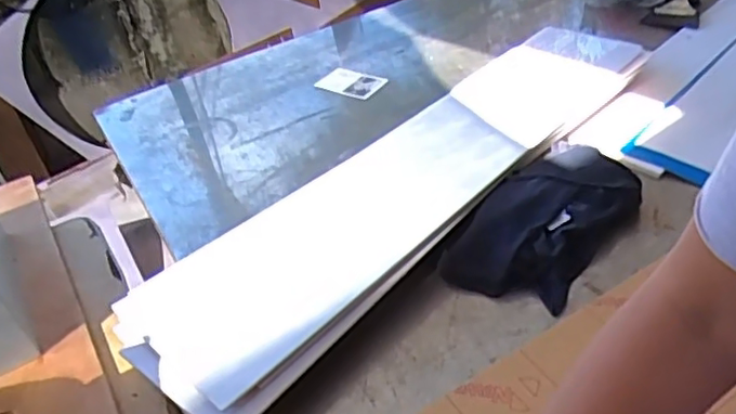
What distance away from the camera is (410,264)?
2.667ft

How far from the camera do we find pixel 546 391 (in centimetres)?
68.8

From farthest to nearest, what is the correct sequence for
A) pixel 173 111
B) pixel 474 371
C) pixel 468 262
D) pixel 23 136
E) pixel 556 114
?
pixel 23 136 → pixel 173 111 → pixel 556 114 → pixel 468 262 → pixel 474 371

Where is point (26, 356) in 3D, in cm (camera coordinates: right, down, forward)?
(-41.9, 18.2, 86.6)

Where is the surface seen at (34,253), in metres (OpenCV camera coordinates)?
(-0.511, 0.069, 1.068)

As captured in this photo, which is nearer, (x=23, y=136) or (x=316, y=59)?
(x=316, y=59)

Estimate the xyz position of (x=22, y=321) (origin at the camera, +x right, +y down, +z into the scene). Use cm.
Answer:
(-40.9, 13.4, 83.1)

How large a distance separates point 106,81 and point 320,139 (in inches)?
55.13

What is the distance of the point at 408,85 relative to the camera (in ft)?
4.36

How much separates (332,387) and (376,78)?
2.485 feet

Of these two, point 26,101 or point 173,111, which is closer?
point 173,111

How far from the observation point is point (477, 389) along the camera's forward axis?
27.52 inches

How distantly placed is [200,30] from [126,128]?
115.8cm

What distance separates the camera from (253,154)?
4.011 feet

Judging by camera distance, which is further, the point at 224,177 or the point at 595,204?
the point at 224,177

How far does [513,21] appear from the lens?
1.47m

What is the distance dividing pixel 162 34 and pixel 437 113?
5.277ft

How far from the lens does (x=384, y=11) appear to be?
1643 mm

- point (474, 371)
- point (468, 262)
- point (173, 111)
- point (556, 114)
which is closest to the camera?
point (474, 371)

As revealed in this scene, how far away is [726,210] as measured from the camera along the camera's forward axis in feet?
1.04

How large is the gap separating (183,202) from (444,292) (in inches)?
19.83

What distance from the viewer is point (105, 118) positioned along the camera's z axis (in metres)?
1.47

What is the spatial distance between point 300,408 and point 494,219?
0.34 metres
